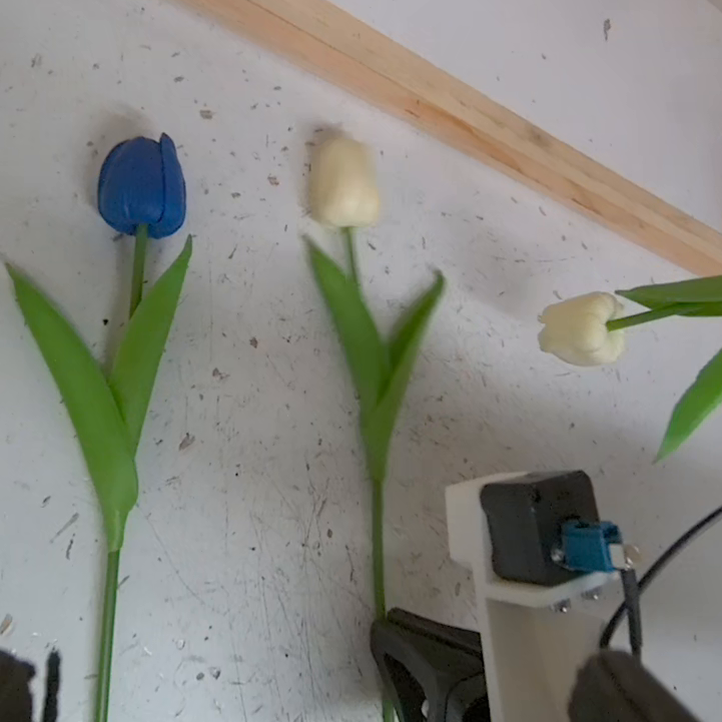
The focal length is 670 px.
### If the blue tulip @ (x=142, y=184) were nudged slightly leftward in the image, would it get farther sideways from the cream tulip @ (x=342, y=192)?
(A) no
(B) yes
(B)

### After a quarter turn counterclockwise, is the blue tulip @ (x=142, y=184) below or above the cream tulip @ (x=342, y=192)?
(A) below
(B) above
(A)

